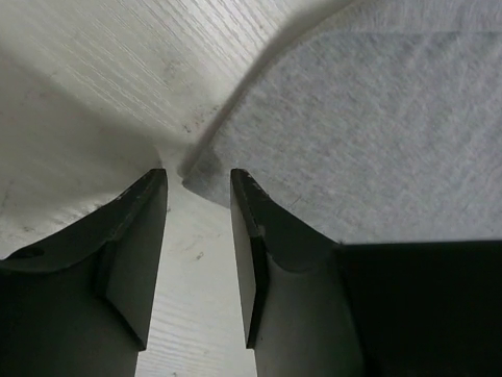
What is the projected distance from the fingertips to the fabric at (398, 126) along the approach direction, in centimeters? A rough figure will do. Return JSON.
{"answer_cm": 5}

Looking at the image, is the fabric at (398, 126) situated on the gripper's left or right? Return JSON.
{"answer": "right"}

